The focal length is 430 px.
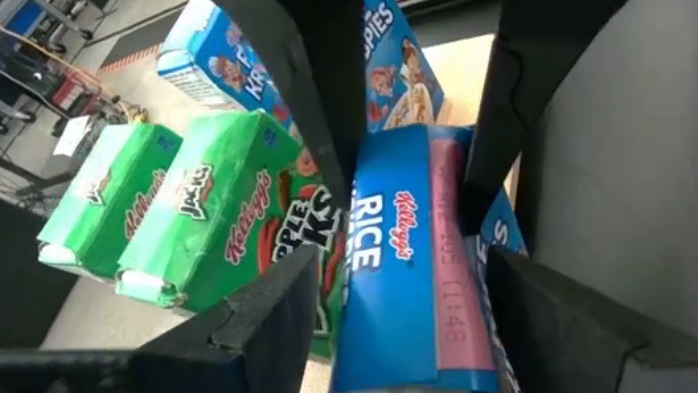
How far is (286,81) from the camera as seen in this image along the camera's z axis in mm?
94

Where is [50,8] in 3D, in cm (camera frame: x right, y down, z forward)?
(-318.0, -200.6, 460.3)

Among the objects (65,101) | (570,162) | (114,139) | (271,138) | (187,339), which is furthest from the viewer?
(65,101)

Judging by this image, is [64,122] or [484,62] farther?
[64,122]

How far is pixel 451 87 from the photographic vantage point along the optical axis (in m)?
0.285

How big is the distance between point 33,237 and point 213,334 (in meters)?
2.514

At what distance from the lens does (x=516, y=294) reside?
8.8 cm

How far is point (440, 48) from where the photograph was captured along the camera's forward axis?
1.015 feet

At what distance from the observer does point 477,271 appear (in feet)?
0.308

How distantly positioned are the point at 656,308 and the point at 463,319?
18.0 cm

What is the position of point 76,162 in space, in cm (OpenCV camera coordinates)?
(-178.6, -22.7, 284.6)

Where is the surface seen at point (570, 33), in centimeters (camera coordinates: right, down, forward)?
(3.7, -2.7, 6.9)

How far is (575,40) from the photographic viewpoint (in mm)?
70

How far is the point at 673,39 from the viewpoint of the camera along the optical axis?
26.4cm

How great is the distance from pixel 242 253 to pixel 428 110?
6.37 inches

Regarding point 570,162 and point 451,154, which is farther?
point 570,162

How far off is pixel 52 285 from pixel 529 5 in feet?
8.391

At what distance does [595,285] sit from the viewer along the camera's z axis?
22.1cm

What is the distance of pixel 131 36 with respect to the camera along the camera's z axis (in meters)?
3.999

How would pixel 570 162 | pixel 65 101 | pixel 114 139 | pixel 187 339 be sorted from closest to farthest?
pixel 187 339 → pixel 114 139 → pixel 570 162 → pixel 65 101

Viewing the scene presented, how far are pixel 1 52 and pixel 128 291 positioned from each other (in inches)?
129.83

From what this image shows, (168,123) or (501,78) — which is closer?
(501,78)

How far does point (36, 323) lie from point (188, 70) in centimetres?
237.0
